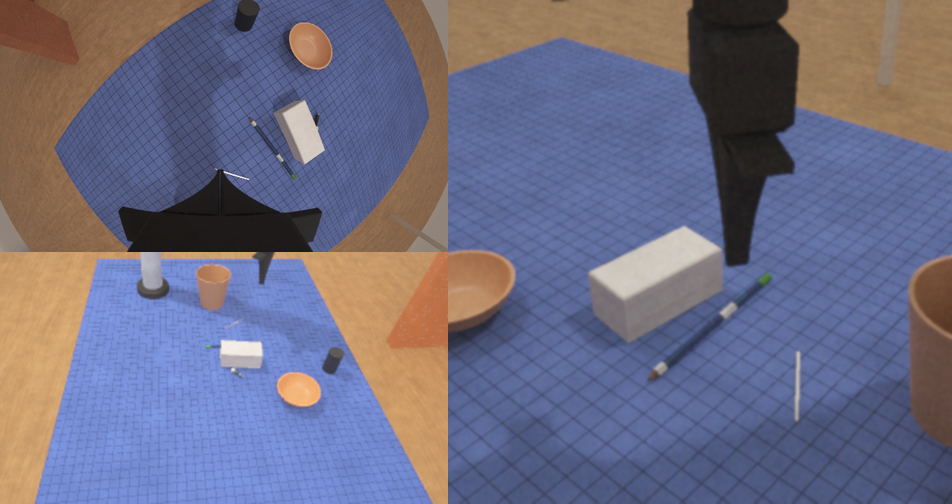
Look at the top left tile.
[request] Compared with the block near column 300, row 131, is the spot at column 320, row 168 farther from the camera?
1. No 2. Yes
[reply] 2.
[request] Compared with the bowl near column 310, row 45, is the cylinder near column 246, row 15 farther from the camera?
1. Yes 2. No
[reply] 2.
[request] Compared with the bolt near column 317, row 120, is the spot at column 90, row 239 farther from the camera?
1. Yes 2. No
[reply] 1.
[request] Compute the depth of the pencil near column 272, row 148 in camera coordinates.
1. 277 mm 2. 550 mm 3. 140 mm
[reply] 1.
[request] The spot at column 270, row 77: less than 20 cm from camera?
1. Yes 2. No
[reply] 2.
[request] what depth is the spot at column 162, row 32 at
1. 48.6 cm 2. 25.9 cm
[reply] 2.
